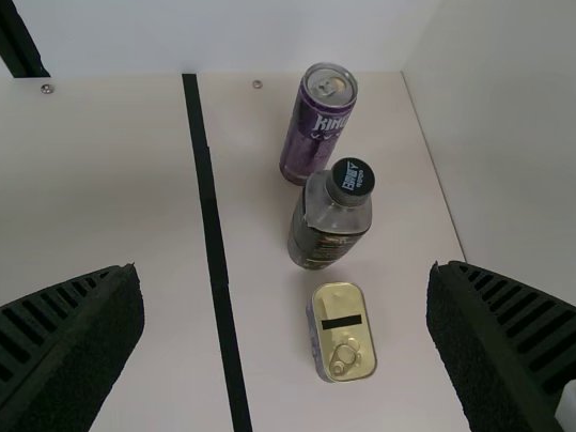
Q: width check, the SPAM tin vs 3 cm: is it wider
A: Yep.
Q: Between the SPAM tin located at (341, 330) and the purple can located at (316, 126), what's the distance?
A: 20.7 cm.
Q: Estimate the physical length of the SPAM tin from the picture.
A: 9.9 cm.
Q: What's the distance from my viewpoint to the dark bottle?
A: 38.4 cm.
